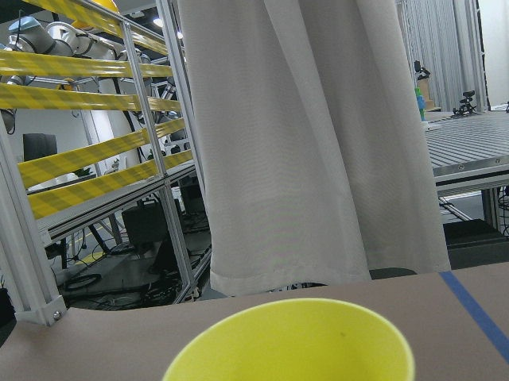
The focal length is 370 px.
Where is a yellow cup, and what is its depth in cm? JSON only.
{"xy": [312, 339], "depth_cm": 15.9}
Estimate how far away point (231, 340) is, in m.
0.16
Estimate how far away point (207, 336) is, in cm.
15.4
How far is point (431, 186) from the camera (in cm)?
78.5
